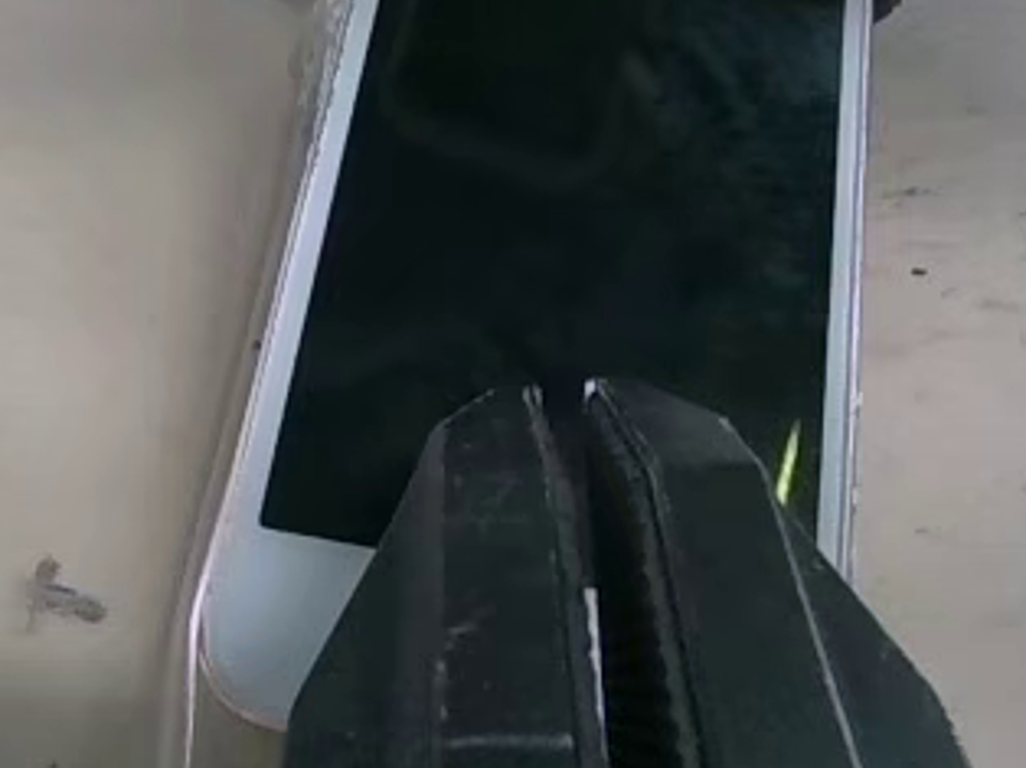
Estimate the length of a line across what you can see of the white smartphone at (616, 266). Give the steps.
Real size ≈ 5.4 cm
Edges: (302, 187), (853, 326)
Size in pixels = √((853 − 302)² + (326 − 187)²) = 568 px
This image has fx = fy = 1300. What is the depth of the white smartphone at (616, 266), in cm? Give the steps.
Depth = focal length × real size / size in pixels = 1300 × 5.4 / 568 = 12.4 cm
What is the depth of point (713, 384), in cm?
11.5
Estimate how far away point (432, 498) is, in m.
0.079
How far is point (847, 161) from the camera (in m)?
0.127
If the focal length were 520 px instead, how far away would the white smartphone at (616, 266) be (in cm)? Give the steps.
Depth = focal length × real size / size in pixels = 520 × 5.4 / 568 = 4.9 cm
